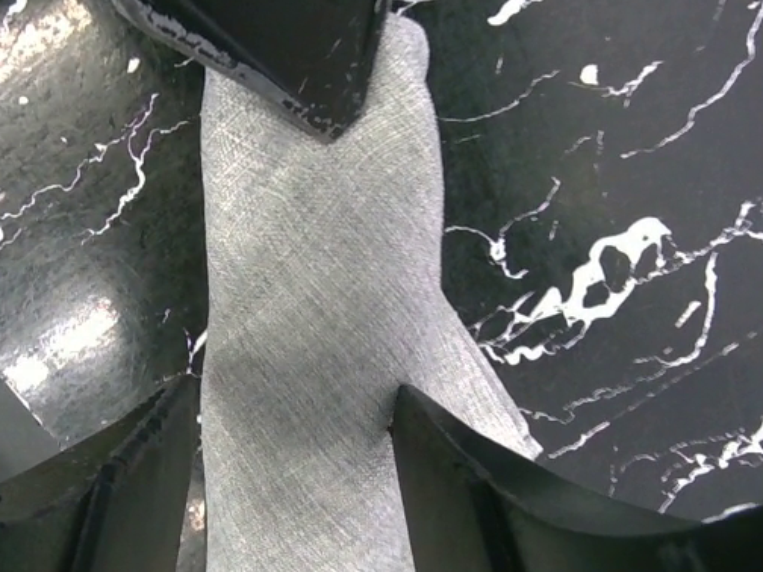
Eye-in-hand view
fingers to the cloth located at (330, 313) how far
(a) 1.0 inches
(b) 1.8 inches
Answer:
(a)
